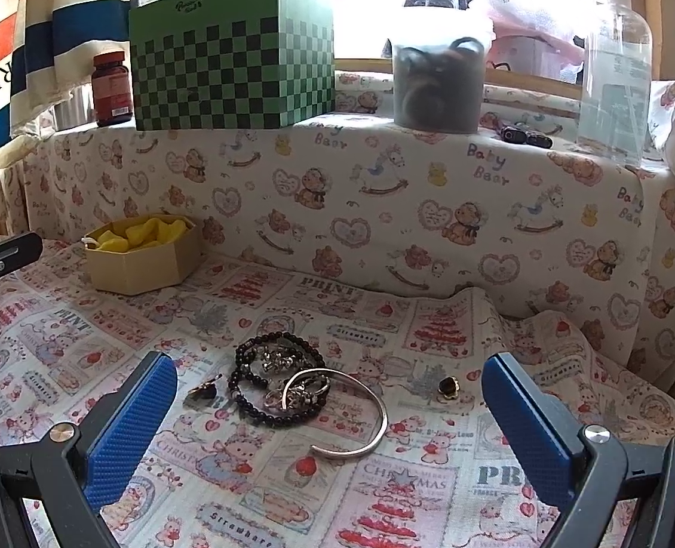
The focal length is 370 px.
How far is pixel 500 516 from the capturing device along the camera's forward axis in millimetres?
137

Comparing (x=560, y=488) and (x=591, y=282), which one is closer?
(x=560, y=488)

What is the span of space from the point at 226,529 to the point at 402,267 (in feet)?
0.822

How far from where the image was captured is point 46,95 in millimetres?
325

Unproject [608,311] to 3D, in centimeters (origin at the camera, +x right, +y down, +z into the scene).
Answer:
(24.1, 3.8, 26.1)

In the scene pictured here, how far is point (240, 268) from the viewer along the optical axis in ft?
1.191

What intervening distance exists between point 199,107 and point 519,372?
313mm

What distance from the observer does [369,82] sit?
13.96 inches

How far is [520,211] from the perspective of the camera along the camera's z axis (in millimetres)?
262

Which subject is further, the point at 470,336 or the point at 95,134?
the point at 95,134

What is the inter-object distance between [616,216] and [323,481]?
28.6 centimetres

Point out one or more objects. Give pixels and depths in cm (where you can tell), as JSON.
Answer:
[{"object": "black bead bracelet", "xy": [258, 378]}, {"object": "clear spray bottle", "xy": [617, 61]}, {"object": "small ring", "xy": [448, 387]}, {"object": "small dark pendant", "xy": [205, 391], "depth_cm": 21.2}, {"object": "grey tub", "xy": [441, 85], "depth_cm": 25.8}, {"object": "silver bangle", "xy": [361, 413]}]

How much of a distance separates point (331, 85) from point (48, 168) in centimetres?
48.6

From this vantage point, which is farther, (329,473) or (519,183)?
(519,183)

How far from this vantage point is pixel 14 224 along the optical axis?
19.88 inches

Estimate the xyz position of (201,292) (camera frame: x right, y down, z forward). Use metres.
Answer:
(-0.124, 0.018, 0.319)

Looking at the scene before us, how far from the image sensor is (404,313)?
0.307 m

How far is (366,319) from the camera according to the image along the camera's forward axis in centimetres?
29.2
